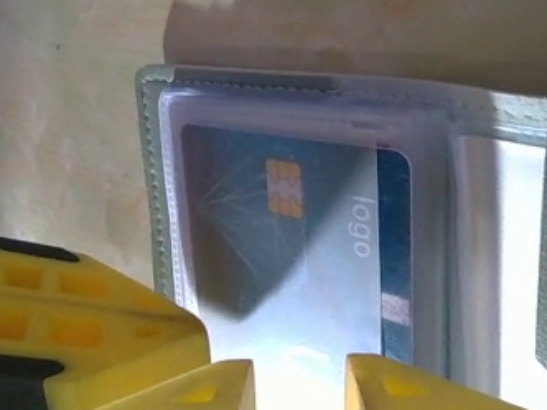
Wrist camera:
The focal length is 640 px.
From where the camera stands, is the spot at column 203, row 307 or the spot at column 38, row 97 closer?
spot at column 203, row 307
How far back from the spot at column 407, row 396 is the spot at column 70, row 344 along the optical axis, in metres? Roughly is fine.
0.05
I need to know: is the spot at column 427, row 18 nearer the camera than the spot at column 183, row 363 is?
Yep
